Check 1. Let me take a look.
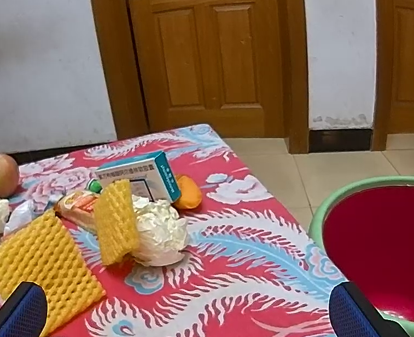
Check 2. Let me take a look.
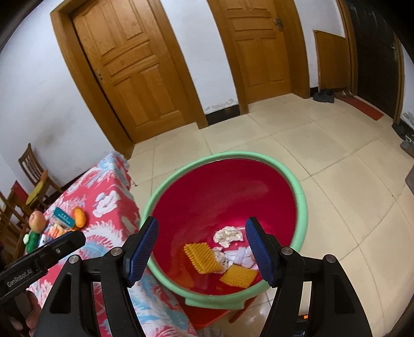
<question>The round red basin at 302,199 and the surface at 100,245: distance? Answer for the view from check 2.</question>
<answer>11.5in</answer>
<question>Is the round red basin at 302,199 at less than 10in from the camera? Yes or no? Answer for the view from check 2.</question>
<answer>Yes.</answer>
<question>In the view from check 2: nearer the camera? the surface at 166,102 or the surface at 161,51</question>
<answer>Closer: the surface at 161,51</answer>
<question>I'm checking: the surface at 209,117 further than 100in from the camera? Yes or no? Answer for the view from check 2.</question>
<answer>No.</answer>
